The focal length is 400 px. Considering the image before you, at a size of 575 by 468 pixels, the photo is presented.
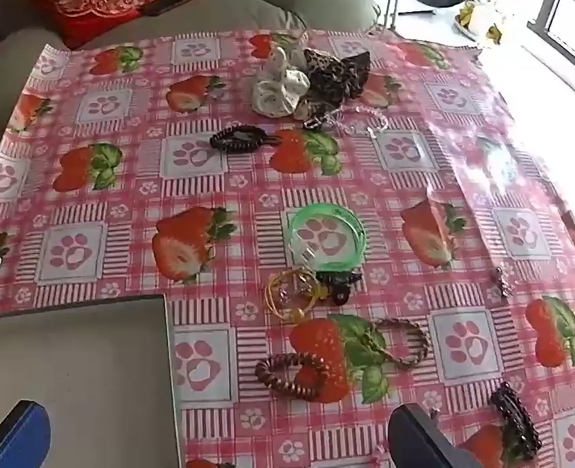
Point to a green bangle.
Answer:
[326, 231]

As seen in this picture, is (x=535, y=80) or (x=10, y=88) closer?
(x=10, y=88)

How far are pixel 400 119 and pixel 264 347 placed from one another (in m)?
0.359

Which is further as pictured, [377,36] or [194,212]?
[377,36]

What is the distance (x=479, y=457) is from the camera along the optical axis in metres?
0.289

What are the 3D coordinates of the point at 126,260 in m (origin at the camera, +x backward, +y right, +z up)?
(-0.371, -0.156, -0.024)

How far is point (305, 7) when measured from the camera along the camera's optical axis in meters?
0.854

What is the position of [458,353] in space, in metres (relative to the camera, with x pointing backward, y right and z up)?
(-0.343, 0.163, -0.104)

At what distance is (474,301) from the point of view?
14.80 inches

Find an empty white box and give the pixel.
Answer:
(75, 430)

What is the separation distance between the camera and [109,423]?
0.911 ft

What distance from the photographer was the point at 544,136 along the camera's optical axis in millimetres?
1512

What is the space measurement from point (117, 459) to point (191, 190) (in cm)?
27.9

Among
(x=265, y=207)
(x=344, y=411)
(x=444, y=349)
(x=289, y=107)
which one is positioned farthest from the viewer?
(x=289, y=107)

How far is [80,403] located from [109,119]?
0.369 meters

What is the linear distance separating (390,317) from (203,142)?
287 mm

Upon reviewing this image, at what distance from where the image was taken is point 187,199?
16.41 inches

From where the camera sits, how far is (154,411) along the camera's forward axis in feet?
0.948

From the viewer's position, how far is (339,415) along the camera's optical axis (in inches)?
12.03

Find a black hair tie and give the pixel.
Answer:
(238,138)

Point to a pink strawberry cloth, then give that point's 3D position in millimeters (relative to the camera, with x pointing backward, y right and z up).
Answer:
(462,181), at (-467, 218, 69)
